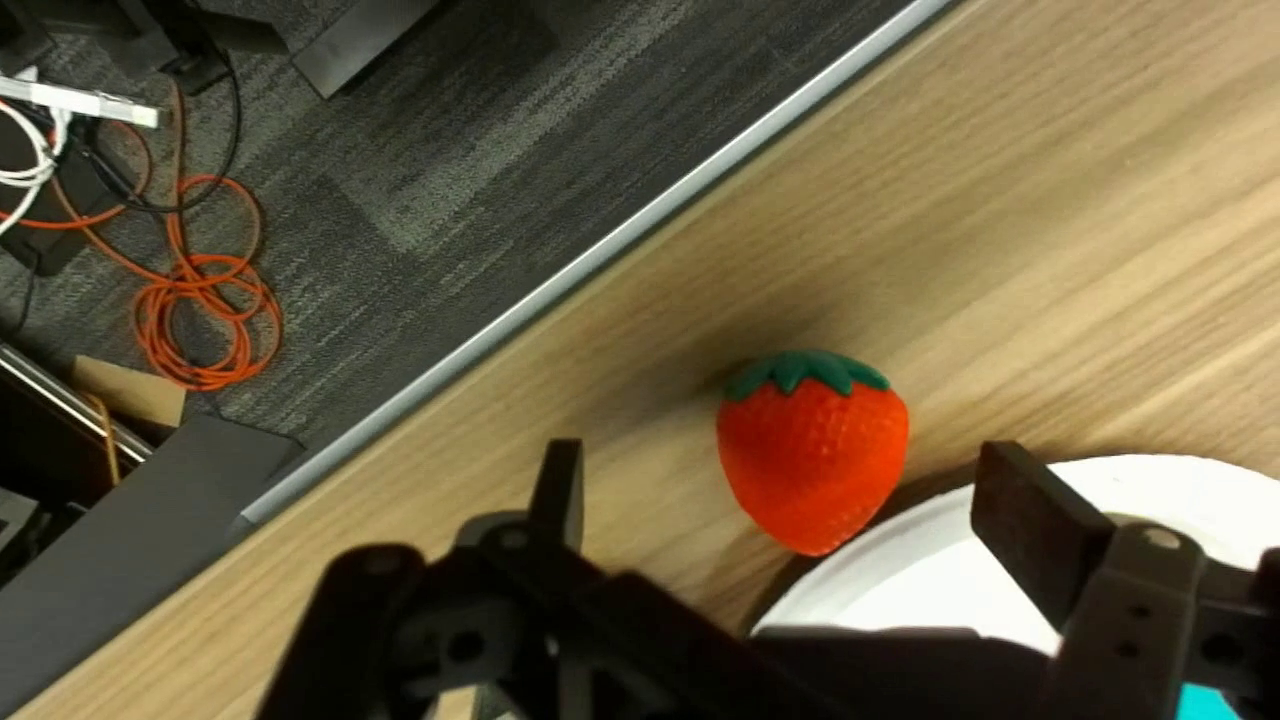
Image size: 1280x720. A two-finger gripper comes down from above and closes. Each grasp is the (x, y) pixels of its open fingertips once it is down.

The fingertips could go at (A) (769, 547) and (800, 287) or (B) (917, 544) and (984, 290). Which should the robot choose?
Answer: A

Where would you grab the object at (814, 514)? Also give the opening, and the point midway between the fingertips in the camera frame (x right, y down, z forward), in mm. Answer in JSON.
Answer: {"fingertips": [[681, 479], [909, 345]], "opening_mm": 68, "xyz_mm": [39, 13, 192]}

